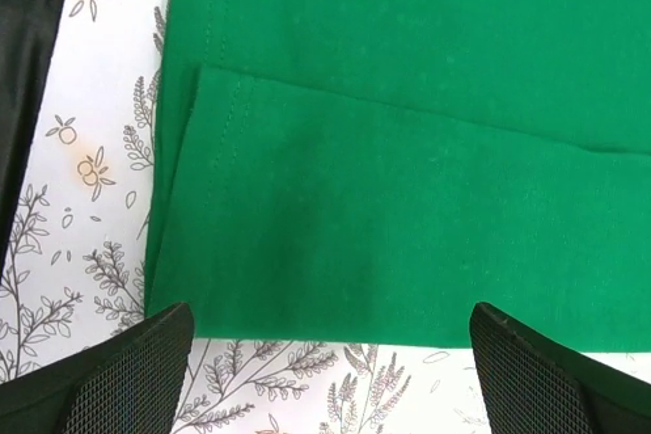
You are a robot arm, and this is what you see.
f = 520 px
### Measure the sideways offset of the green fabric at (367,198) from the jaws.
Right by 1.4 centimeters.

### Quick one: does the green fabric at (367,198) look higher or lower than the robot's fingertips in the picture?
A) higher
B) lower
A)

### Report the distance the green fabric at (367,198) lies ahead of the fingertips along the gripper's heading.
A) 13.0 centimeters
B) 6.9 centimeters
B)

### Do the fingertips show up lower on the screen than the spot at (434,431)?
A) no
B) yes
A)

